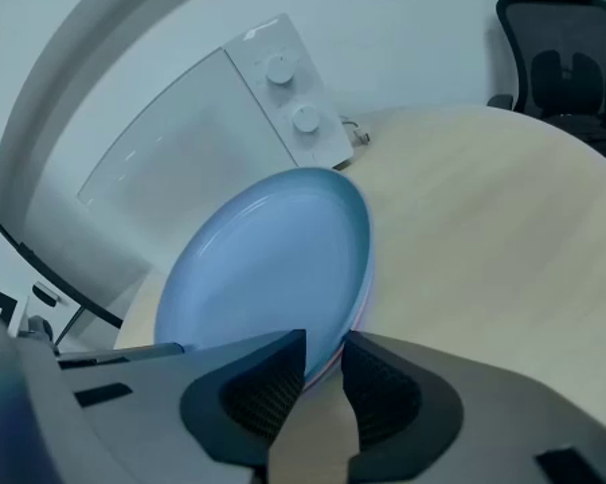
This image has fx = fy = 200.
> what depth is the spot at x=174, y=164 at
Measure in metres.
It's roughly 0.277 m from the lens.
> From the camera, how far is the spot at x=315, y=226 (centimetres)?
Depth: 18.3 cm.
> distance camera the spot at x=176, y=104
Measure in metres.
It's 0.227 m away.
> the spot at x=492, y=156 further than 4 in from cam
yes
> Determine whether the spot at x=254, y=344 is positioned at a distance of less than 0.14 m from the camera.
yes
